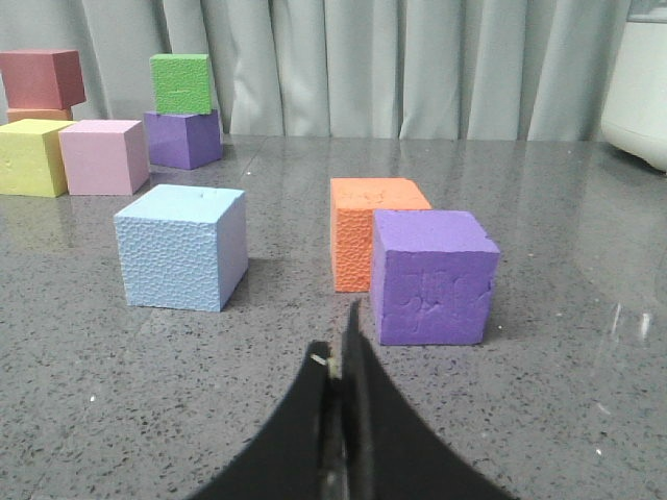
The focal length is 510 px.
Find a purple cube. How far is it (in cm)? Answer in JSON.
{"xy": [436, 257], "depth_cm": 26.2}
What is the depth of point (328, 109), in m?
0.76
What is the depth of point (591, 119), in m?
0.75
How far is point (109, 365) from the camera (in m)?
0.27
